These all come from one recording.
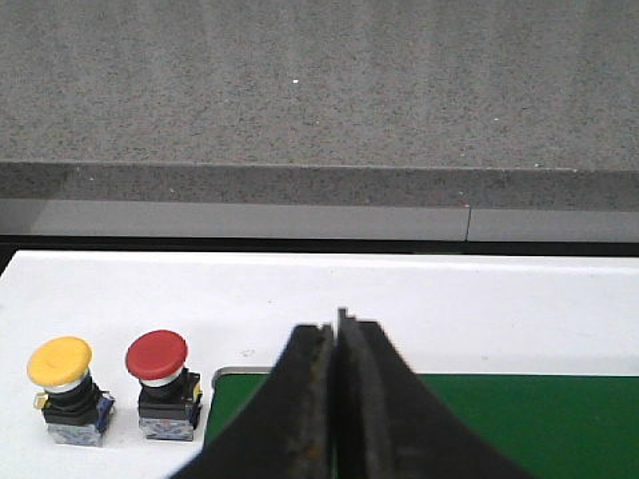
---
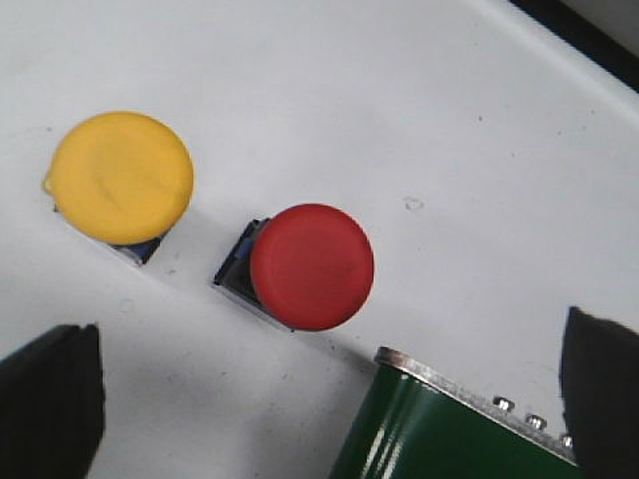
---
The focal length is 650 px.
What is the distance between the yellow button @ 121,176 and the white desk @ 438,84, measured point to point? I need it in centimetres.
17.1
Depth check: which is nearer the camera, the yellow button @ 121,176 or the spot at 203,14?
yellow button @ 121,176
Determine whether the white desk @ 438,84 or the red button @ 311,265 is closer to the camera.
red button
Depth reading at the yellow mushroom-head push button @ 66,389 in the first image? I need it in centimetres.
42.0
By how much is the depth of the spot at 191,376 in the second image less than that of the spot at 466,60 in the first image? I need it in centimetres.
42.4
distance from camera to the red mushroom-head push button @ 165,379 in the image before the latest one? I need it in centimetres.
41.7
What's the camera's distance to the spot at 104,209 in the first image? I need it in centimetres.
58.8
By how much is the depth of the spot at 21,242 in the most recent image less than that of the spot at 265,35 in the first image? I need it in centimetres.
50.1
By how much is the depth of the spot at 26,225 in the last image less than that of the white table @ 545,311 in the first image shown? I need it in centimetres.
29.2
